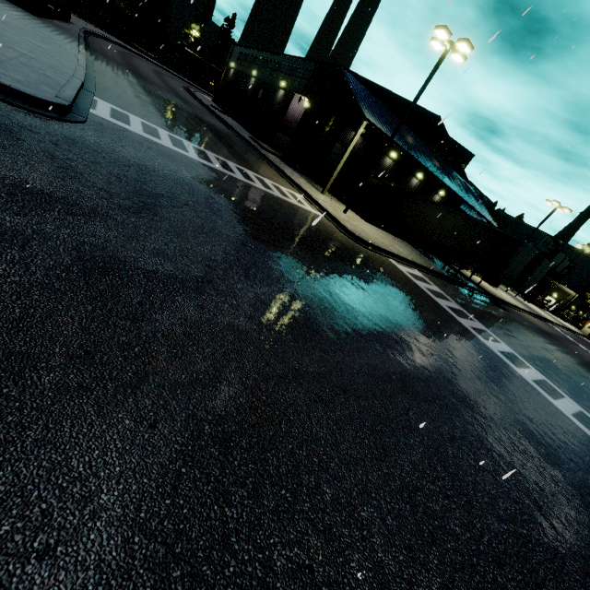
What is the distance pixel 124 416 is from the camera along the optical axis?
2625mm

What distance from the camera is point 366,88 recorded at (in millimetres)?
23812

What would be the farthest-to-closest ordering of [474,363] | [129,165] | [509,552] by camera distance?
[474,363] > [129,165] > [509,552]

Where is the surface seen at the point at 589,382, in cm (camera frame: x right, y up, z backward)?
(1680, -497, -1683)

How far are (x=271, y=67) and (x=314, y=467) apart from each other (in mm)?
38782

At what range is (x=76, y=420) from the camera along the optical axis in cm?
241

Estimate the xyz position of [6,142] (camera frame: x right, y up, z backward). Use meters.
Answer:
(-5.21, 2.76, -5.34)

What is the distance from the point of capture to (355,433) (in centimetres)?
392

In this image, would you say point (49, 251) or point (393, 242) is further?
point (393, 242)

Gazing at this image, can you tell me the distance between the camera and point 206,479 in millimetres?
2547

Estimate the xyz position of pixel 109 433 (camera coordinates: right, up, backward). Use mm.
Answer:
(-1543, -1153, -2451)

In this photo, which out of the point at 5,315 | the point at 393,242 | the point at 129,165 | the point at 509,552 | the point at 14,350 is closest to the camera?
the point at 14,350

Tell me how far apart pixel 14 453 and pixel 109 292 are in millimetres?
2027

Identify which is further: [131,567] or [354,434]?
[354,434]

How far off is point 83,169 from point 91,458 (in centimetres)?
604

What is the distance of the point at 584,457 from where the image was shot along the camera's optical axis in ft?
24.0

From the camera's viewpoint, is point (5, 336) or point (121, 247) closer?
point (5, 336)

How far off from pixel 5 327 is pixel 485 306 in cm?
2308

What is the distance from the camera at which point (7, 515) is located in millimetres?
1815

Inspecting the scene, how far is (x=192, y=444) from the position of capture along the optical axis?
2.72m

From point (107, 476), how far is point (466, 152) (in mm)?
41212

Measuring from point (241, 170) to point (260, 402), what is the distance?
44.1ft

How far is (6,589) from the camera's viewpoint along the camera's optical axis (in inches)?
63.2
